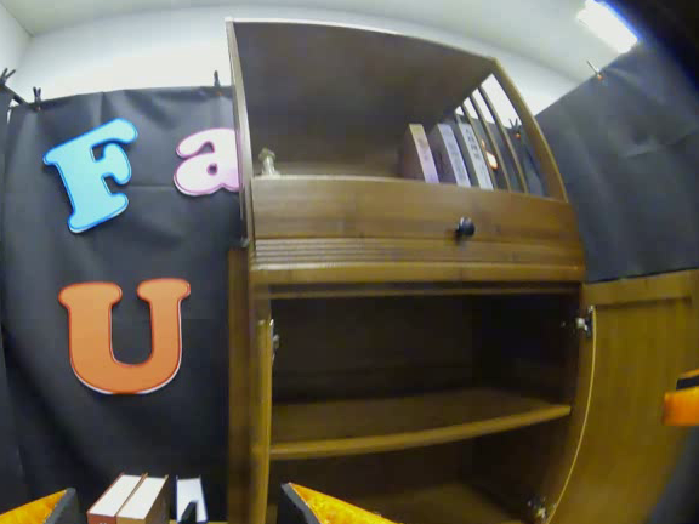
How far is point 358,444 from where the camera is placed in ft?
1.382

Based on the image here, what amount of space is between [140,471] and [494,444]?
2.753 ft

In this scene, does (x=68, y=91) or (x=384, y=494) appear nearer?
(x=384, y=494)

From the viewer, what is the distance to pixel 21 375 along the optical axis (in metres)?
0.619

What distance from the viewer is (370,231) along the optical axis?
18.60 inches

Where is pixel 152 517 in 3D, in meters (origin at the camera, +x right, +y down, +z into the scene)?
(-0.213, 0.362, 0.337)

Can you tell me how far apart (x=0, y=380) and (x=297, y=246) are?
74.8 cm

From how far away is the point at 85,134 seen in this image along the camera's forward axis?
81.0cm

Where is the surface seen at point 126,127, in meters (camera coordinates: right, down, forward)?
(-0.531, -0.428, 0.846)

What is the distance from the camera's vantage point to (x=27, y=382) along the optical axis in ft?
2.043

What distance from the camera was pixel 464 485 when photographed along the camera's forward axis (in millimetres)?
766

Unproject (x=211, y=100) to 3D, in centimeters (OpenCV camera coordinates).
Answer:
(-32.6, -52.2, 95.3)

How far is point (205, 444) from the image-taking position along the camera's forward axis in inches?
29.74

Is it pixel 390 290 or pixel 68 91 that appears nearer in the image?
pixel 390 290

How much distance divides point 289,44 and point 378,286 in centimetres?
52.7

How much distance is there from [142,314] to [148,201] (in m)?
0.313

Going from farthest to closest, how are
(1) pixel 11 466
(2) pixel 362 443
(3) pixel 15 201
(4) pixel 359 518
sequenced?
(3) pixel 15 201
(1) pixel 11 466
(2) pixel 362 443
(4) pixel 359 518

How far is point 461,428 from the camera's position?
47.5cm

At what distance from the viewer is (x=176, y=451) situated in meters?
0.729

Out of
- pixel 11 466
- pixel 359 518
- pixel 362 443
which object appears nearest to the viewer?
pixel 359 518

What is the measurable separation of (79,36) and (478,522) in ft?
6.593

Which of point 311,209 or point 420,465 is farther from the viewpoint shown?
point 420,465

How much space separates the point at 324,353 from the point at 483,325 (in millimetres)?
389
